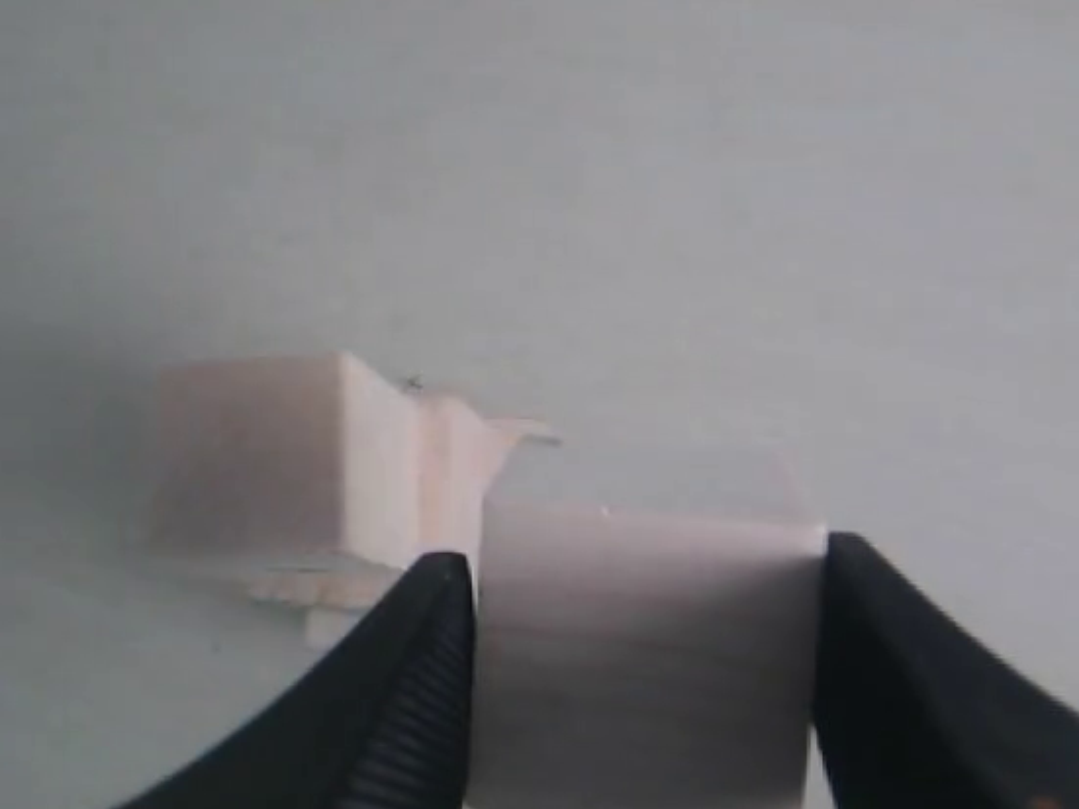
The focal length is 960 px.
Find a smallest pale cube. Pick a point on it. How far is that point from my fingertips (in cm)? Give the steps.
Where the fingertips would meet: pixel (636, 618), depth ≈ 12.0 cm
Smallest pale cube: pixel (651, 576), depth ≈ 11.5 cm
Ahead = object depth - fingertip depth = 11.5 - 12.0 = -0.5 cm
Right of the fingertips ≈ 0.2 cm
Down from the fingertips ≈ -0.6 cm
Total distance = sqrt(ahead^2 + right^2 + down^2) = sqrt((-0.5)^2 + 0.2^2 + (-0.6)^2) = 0.8 cm
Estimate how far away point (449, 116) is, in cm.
47.3
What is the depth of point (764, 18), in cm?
46.2
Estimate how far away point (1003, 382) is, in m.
0.389
